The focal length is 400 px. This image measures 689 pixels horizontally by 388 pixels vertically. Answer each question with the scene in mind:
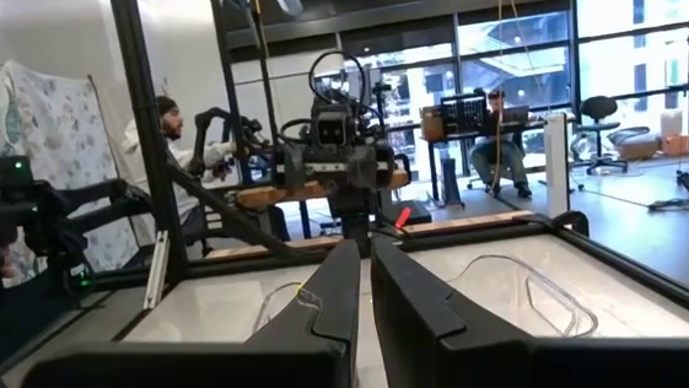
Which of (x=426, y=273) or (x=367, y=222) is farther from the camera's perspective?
(x=367, y=222)

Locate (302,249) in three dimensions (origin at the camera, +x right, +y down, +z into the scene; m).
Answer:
(-0.085, 0.113, 0.809)

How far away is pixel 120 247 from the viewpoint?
260.8 cm

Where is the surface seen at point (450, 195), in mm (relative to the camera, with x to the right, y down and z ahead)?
(1069, 20, 4124)

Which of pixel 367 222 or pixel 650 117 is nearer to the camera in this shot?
pixel 367 222

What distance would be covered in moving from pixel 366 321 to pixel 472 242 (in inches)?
13.01

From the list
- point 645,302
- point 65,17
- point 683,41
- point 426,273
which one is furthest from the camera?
point 683,41

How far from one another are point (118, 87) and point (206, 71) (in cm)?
69.1

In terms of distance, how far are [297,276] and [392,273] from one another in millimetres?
664

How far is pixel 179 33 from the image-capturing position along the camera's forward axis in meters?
3.11

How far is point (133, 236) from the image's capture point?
276.9 centimetres

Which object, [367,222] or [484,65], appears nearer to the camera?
[367,222]

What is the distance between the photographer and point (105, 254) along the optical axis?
7.965 ft

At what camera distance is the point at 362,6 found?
13.840ft

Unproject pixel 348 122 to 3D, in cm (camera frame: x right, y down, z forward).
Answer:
(0.5, -10.7, 60.3)

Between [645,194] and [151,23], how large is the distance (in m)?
4.45

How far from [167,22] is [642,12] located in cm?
462.2

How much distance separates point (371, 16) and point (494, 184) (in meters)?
2.16

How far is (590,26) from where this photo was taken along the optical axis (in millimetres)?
4229

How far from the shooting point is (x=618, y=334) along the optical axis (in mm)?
440

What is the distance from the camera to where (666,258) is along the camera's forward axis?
8.325 feet

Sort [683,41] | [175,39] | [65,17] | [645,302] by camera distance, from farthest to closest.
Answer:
[683,41]
[175,39]
[65,17]
[645,302]

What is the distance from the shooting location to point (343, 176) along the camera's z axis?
604mm
